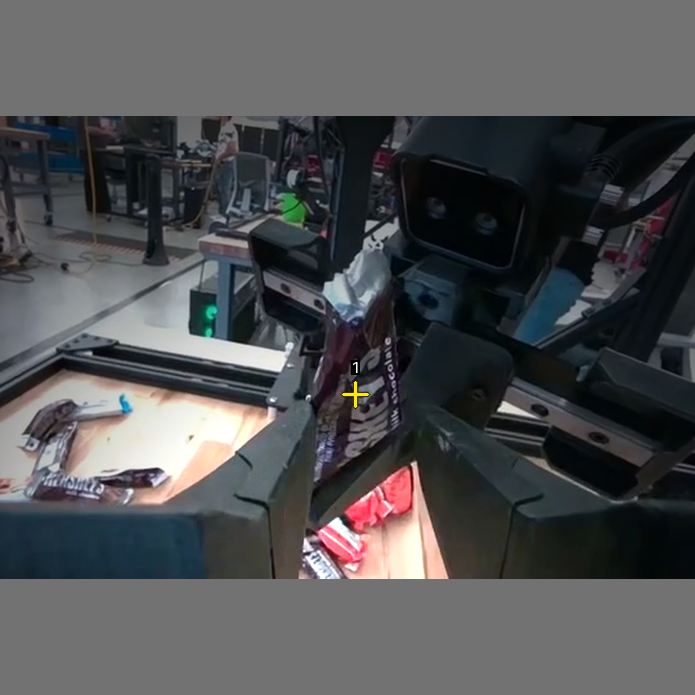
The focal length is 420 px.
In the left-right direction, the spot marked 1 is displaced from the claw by four millimetres left.
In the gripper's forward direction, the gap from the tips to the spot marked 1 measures seven millimetres.
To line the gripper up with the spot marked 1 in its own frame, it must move five millimetres up.
